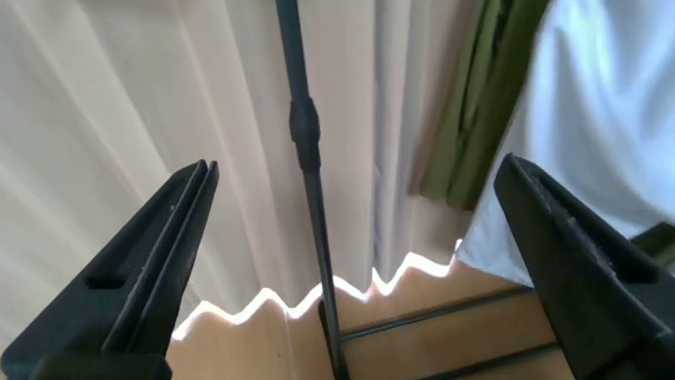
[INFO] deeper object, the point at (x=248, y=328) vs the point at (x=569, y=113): point at (x=248, y=328)
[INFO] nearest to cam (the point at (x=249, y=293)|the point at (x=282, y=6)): point at (x=282, y=6)
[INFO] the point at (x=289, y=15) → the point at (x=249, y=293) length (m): 0.89
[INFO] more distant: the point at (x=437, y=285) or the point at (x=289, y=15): point at (x=437, y=285)
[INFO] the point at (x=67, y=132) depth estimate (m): 0.63
